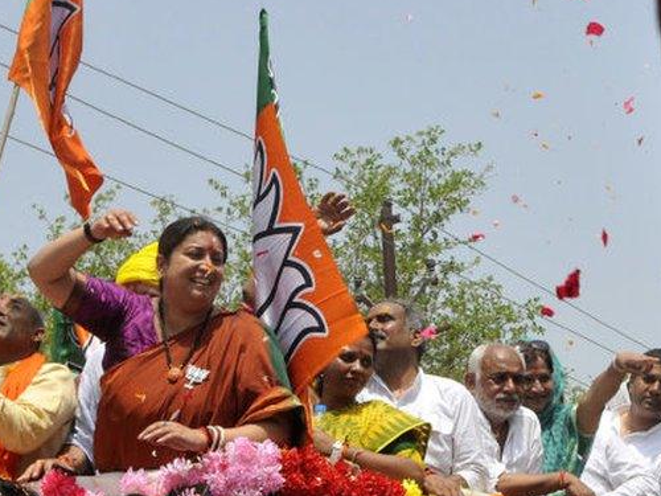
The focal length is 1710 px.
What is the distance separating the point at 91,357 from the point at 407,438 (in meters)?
1.24

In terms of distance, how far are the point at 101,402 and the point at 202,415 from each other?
0.45 m

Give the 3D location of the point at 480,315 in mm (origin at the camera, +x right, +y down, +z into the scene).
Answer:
(2213, 996, 25324)

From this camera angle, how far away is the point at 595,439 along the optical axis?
806cm

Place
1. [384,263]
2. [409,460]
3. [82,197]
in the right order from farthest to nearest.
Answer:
[384,263] > [82,197] > [409,460]

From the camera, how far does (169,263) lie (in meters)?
6.08

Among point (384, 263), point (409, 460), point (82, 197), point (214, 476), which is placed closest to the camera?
point (214, 476)

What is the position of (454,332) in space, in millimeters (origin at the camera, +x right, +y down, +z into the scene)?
(1821, 1249, 25289)

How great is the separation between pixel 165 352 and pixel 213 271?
33cm

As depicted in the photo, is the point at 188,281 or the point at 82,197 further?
the point at 82,197

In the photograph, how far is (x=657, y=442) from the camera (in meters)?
7.82

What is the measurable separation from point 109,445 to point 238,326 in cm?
61

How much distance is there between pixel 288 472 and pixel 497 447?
2.23 meters

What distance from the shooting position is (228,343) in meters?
5.91

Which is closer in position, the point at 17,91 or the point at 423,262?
the point at 17,91

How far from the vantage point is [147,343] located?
20.3 feet

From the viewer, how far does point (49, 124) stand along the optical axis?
7.84 metres

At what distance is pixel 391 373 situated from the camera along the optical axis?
7.35 m

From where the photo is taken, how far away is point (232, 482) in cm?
519

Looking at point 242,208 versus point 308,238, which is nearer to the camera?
point 308,238

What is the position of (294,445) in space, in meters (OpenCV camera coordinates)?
(-0.12, 0.67, 5.76)

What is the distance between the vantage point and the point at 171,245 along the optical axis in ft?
20.1

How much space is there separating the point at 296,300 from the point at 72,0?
2428 millimetres
